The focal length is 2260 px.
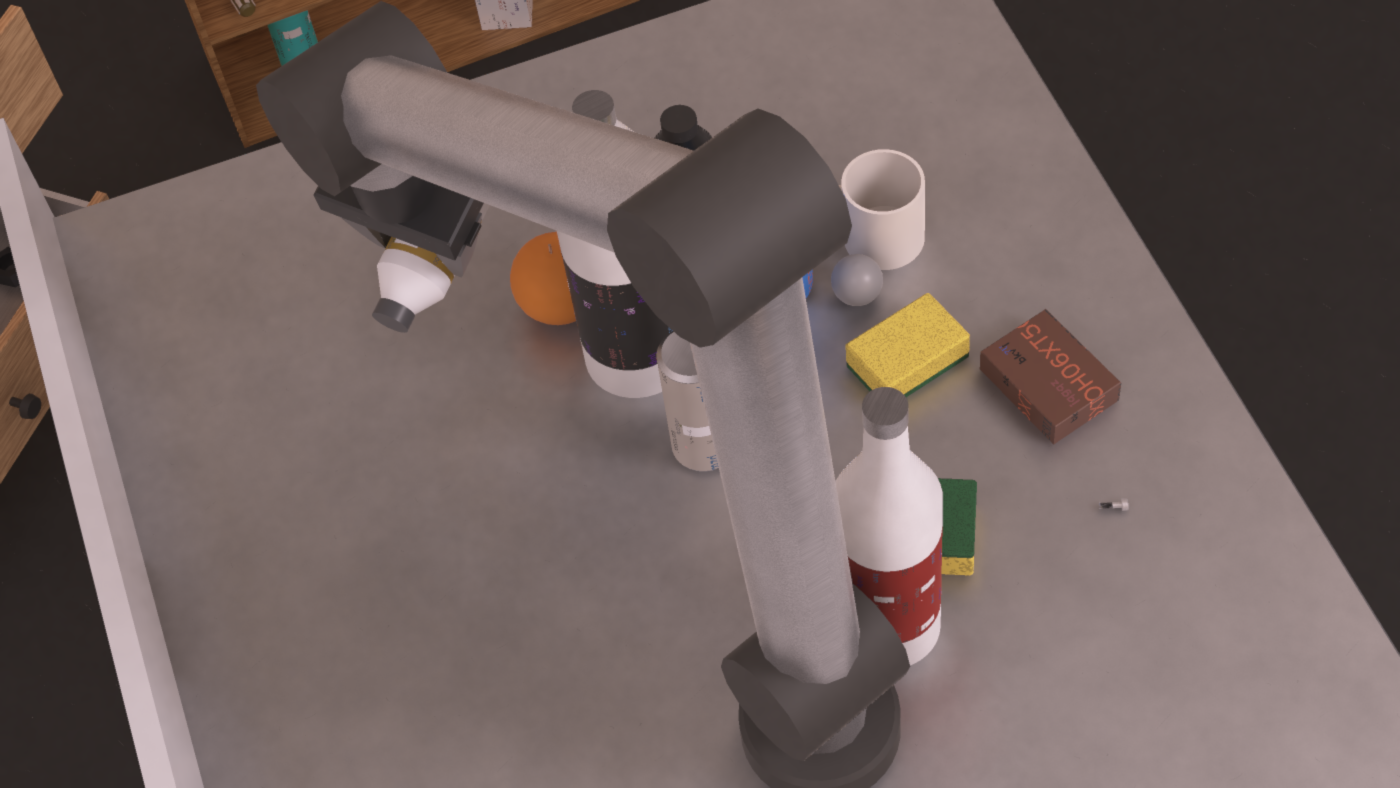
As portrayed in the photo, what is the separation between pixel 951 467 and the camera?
178.3 cm

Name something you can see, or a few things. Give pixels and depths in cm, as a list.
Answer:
- bottle [894,524]: 152.7 cm
- sponge [908,347]: 181.2 cm

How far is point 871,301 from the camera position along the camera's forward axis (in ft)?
6.113

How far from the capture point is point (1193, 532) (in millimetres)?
1734

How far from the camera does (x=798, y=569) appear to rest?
1.421 meters

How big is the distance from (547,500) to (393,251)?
0.779 feet

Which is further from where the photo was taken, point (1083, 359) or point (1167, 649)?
point (1083, 359)

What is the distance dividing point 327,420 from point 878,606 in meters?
0.514

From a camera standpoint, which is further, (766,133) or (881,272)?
(881,272)

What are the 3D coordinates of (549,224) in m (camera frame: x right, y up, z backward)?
(-0.087, 0.098, -1.308)

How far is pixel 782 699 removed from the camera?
152.4 cm

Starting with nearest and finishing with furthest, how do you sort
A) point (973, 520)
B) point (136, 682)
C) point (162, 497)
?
1. point (136, 682)
2. point (973, 520)
3. point (162, 497)

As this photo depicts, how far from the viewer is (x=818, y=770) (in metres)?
1.613

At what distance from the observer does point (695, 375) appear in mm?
1689

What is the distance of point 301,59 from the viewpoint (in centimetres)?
146.2

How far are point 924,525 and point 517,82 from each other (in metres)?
0.703

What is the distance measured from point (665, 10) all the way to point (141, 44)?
68.8 centimetres

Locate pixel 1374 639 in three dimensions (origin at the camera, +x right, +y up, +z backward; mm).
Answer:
(498, -181, -1672)
